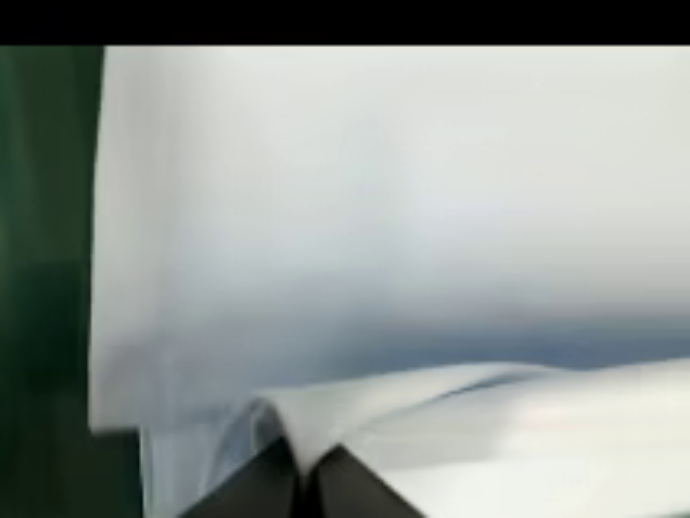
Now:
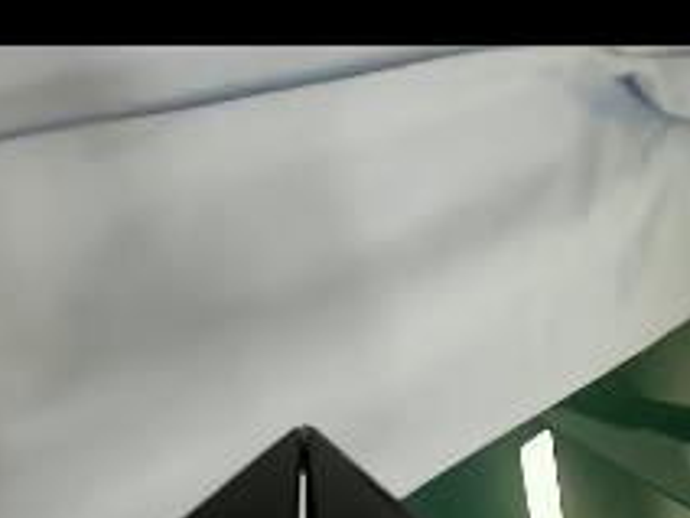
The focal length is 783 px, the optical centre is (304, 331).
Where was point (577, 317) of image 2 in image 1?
out of view
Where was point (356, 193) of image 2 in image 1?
out of view
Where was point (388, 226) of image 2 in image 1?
out of view
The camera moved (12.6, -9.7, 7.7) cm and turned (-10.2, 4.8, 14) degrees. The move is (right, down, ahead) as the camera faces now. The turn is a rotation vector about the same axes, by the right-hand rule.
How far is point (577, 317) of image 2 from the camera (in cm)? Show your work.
In image 1: out of view, so can't triangulate
Depth: about 35.8 cm
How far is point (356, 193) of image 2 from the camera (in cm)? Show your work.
In image 1: out of view, so can't triangulate
Depth: about 28.8 cm
